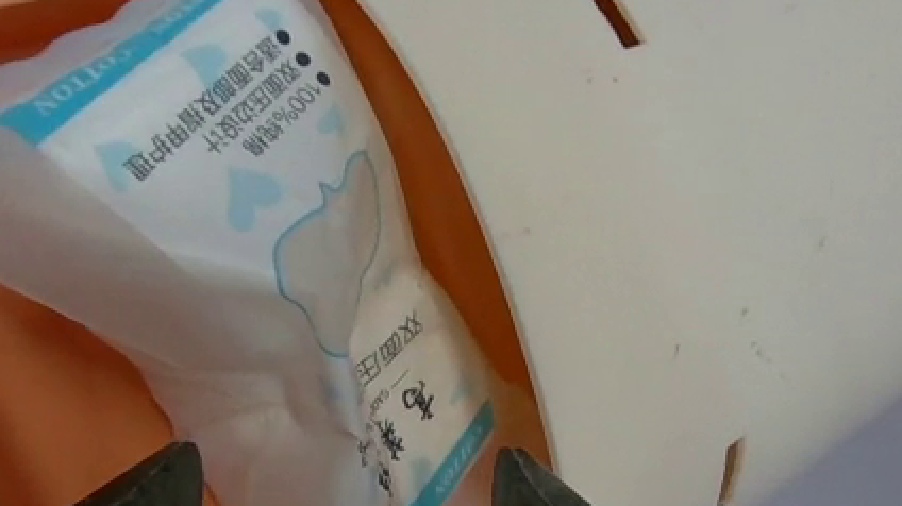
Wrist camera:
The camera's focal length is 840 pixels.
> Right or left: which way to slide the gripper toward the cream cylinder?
right
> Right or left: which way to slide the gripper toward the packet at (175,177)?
left
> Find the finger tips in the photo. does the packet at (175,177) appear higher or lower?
higher
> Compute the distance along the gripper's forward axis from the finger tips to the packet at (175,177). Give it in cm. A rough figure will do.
3
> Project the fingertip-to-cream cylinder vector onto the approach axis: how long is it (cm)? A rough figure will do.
9
